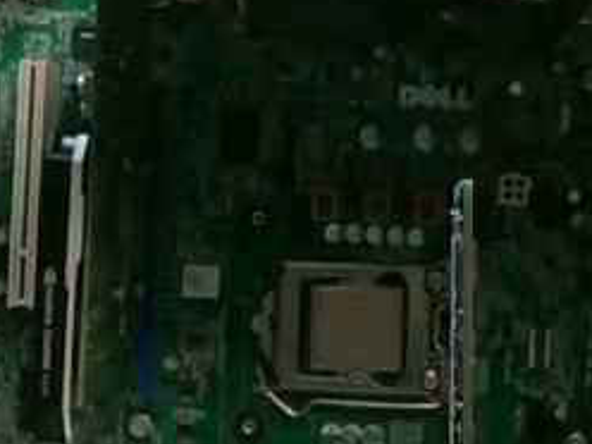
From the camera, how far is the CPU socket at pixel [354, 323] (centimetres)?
The CPU socket at pixel [354, 323] sits about 33.7 centimetres away.
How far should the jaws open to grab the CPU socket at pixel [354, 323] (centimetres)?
5.4 centimetres, roughly.
